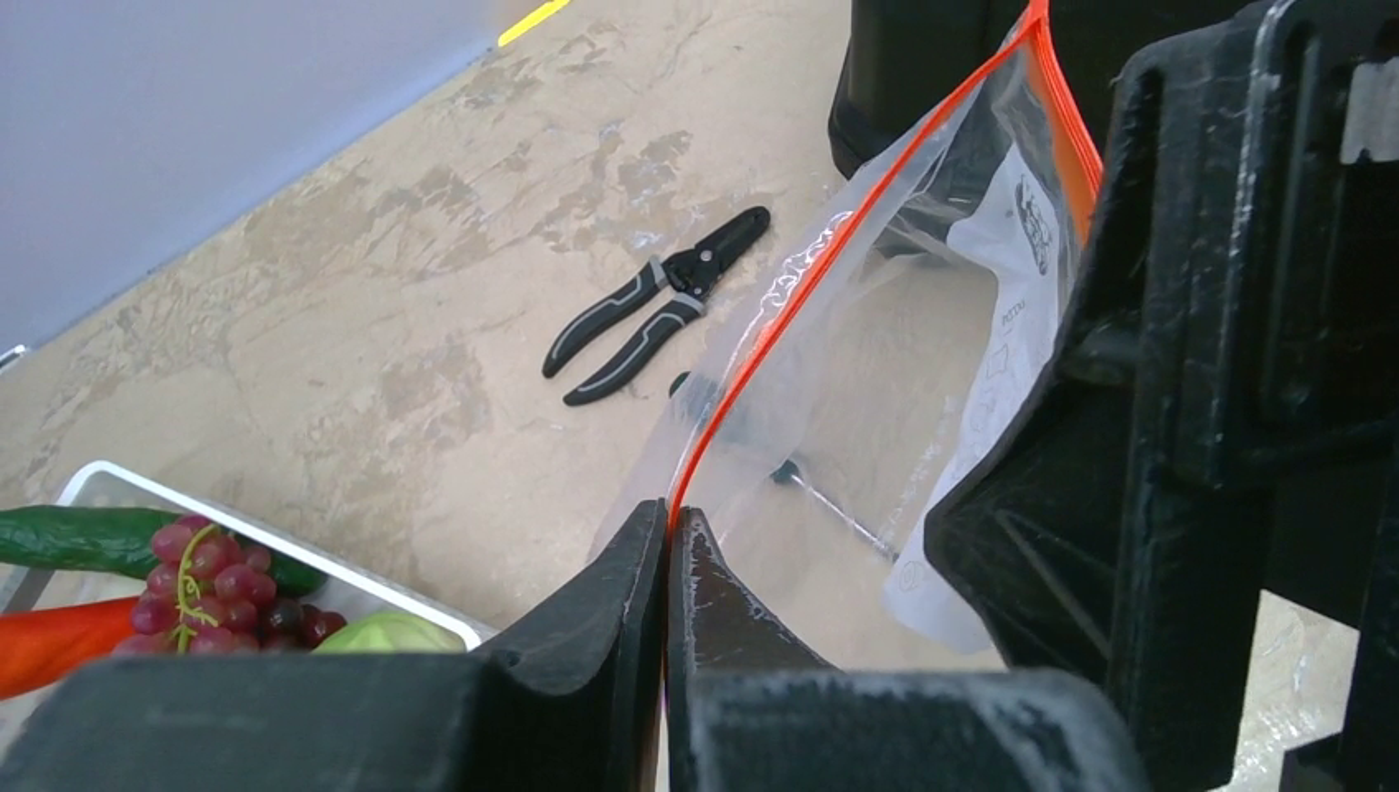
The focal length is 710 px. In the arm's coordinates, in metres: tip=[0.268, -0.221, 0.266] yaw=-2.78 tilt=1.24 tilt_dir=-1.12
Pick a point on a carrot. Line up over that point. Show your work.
Carrot: at (55, 639)
Where the gripper would land: (806, 623)
Offset right in the image ~ -0.374 m
Offset up in the image ~ -0.013 m
Image right, in the arm's axes = (cos(yaw), sin(yaw)) = (cos(-2.78), sin(-2.78)) = (-0.935, -0.354)
Image up, in the arm's axes = (-sin(yaw), cos(yaw)) = (0.354, -0.935)
Move = offset right * image right + offset up * image up = -0.374 * (-0.935, -0.354) + (-0.013) * (0.354, -0.935) = (0.345, 0.145) m
Target = tip + move = (0.268, -0.221) + (0.345, 0.145) = (0.613, -0.076) m
Distance to move = sqrt(0.345**2 + 0.145**2) = 0.374 m
Lined up to begin with (within 0.02 m)? 0.374 >= 0.02, so no
